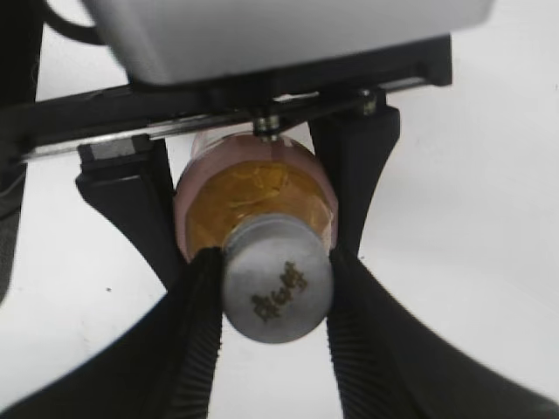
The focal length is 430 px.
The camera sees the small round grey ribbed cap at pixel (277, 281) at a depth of 103 mm.
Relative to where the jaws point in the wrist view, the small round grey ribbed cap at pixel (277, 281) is 11 mm up.
